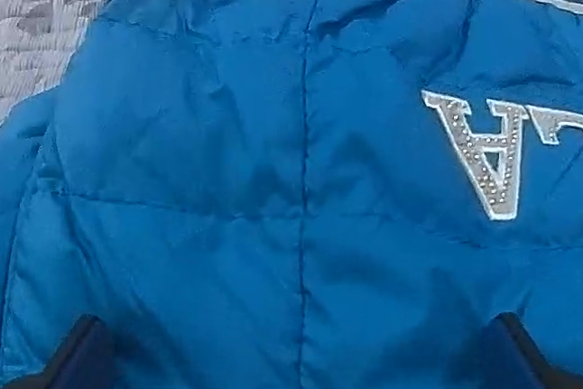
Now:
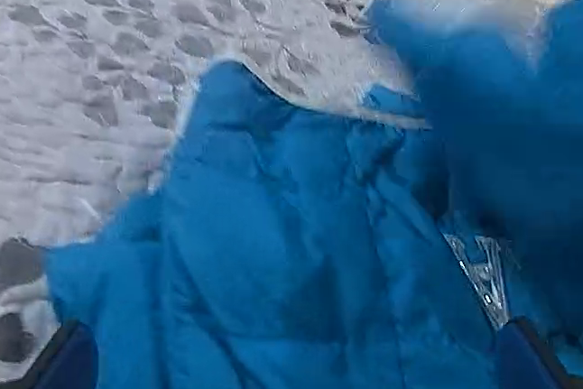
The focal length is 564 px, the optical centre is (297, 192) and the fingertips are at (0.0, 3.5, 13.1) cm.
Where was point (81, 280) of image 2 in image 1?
out of view
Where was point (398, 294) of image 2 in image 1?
[316, 159]
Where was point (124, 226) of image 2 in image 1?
[19, 123]
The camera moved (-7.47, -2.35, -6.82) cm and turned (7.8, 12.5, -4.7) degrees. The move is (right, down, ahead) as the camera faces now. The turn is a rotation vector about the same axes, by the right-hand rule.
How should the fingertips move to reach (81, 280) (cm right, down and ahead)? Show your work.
Match in image 1: out of view, so can't triangulate
Estimated depth ≈ 19.9 cm
Right of the camera ≈ -8.1 cm
Down from the camera ≈ 3.3 cm
From the fingertips = (right, down, depth) - fingertips = (-8.1, 3.3, 19.9) - (0.0, 3.5, 13.1) = (-8.1, -0.2, 6.8) cm
Between the fingers? no
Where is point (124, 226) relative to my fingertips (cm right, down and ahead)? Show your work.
Match in image 1: (19, 123)
Lens distortion: too large to triangulate
Estimated depth ≈ 23.4 cm
Right of the camera ≈ -7.4 cm
Down from the camera ≈ 1.5 cm
From the fingertips = (right, down, depth) - fingertips = (-7.4, 1.5, 23.4) - (0.0, 3.5, 13.1) = (-7.4, -2.0, 10.3) cm
Between the fingers? no
